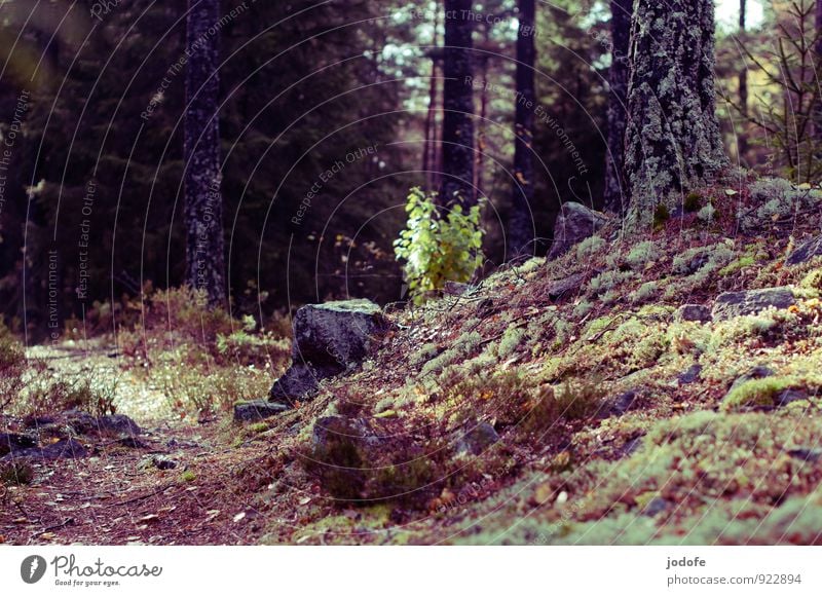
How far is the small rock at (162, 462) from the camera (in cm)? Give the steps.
Opposite edges: (151, 460), (177, 464)
Actual size ≈ 24.3 cm
Size in the image = sqrt((177 - 151)^2 + (464 - 460)^2) = 26 px
Focal length ≈ 800 px
Distance from the camera = focal length * actual size / size in the image = 800 * 24.3 / 26 = 747.7 cm
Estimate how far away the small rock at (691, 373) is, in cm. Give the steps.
Opposite edges: (678, 384), (702, 366)
Actual size ≈ 20.7 cm
Size in the image = sqrt((702 - 678)^2 + (384 - 366)^2) = 30 px
Distance from the camera = focal length * actual size / size in the image = 800 * 20.7 / 30 = 552.0 cm
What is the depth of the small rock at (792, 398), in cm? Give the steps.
Opposite edges: (776, 403), (807, 394)
Actual size ≈ 19.6 cm
Size in the image = sqrt((807 - 776)^2 + (403 - 394)^2) = 32 px
Distance from the camera = focal length * actual size / size in the image = 800 * 19.6 / 32 = 490.0 cm
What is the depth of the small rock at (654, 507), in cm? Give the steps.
Opposite edges: (647, 515), (665, 498)
Actual size ≈ 13.2 cm
Size in the image = sqrt((665 - 647)^2 + (515 - 498)^2) = 25 px
Distance from the camera = focal length * actual size / size in the image = 800 * 13.2 / 25 = 422.4 cm
